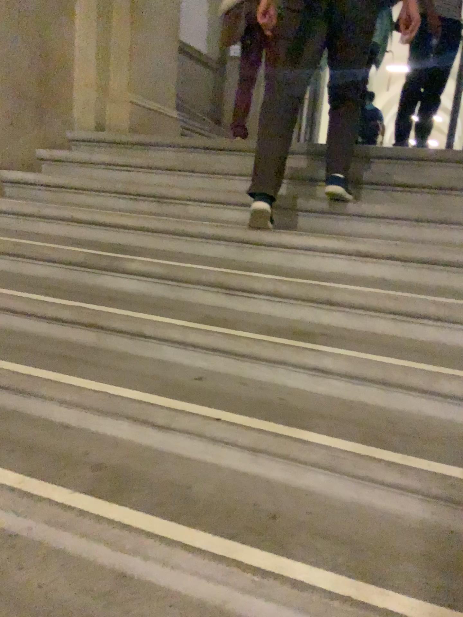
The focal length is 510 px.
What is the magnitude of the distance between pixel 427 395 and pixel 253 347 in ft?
1.81

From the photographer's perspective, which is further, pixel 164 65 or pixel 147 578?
pixel 164 65

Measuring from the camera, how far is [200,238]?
2.36m

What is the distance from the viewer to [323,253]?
7.11 ft

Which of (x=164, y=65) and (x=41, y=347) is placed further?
(x=164, y=65)

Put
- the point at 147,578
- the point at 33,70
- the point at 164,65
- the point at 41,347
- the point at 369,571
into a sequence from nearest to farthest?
the point at 369,571 → the point at 147,578 → the point at 41,347 → the point at 33,70 → the point at 164,65

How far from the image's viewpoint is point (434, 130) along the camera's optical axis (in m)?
3.77

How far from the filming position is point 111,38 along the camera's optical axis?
3.57m

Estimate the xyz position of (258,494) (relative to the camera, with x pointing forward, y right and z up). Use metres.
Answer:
(1.33, 0.07, -0.50)

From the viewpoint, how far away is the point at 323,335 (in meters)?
1.75

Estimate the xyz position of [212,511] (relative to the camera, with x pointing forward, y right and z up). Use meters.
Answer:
(1.25, -0.05, -0.51)

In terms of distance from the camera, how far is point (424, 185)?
97.1 inches

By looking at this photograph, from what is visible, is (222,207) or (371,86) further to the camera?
(371,86)

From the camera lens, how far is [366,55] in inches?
88.4

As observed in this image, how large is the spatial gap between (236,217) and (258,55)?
172 centimetres

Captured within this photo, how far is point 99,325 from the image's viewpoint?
1.92 m

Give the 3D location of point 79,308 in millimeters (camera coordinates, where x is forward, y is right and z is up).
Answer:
(1973, -585, -26)

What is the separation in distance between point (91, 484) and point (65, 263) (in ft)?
4.10

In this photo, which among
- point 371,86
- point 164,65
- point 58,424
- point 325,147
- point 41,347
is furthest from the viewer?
point 164,65

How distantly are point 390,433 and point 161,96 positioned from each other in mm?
3581

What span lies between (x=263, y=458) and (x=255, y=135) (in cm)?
135

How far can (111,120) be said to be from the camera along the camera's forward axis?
11.9 ft

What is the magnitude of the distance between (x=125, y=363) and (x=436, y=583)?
1118 mm
